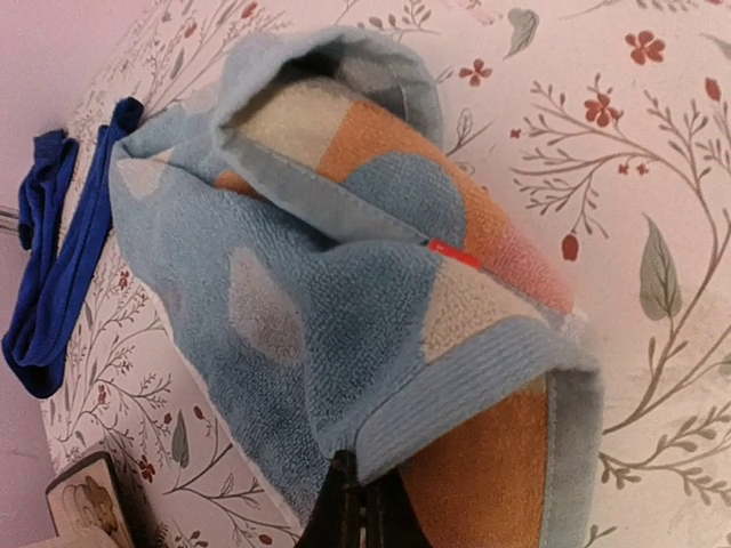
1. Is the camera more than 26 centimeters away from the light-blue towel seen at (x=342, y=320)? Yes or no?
No
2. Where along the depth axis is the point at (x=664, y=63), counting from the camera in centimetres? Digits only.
9.7
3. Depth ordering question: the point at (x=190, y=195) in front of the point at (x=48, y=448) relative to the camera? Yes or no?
Yes
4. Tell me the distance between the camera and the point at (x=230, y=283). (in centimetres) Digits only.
15.2
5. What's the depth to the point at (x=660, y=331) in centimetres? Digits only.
9.1
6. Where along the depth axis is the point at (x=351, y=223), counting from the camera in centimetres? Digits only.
11.7
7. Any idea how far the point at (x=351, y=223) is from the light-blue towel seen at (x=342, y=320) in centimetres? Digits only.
3.0
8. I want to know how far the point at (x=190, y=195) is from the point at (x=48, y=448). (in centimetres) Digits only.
37.9
